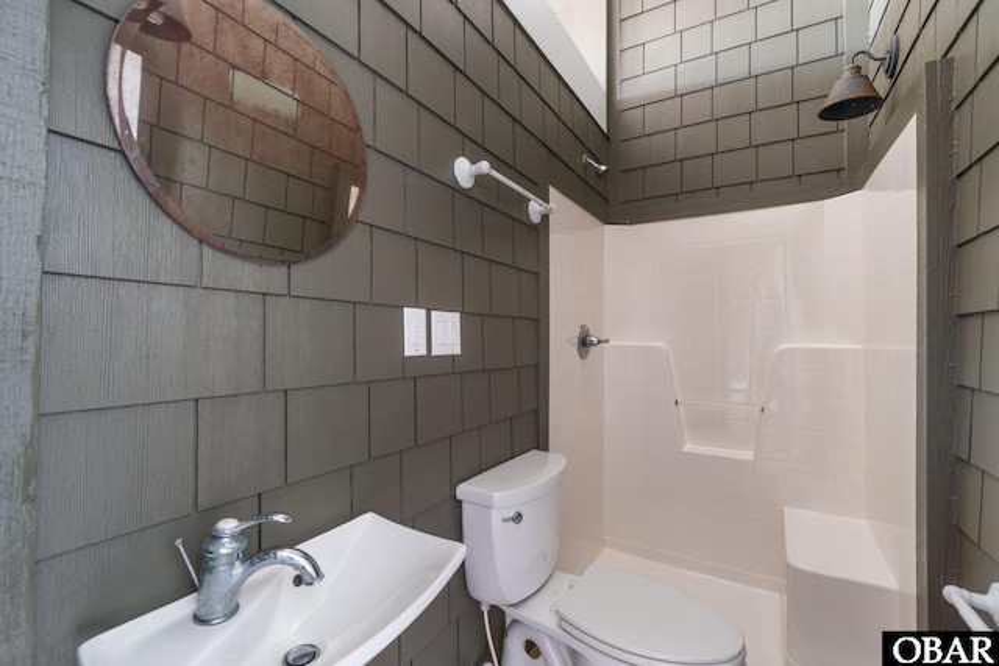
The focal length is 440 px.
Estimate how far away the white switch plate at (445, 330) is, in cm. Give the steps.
Edge pixels: (445, 311), (445, 355)
Physical size ≈ 12.8 cm
Size in pixels = 355 - 311 = 44 px
Distance = focal length · physical size / size in pixels = 440 · 12.8 / 44 = 128.0 cm
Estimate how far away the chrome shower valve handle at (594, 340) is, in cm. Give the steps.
Edge pixels: (580, 325), (608, 343)
Physical size ≈ 16.2 cm
Size in pixels = √((608 - 580)² + (343 - 325)²) = 33 px
Distance = focal length · physical size / size in pixels = 440 · 16.2 / 33 = 216.0 cm
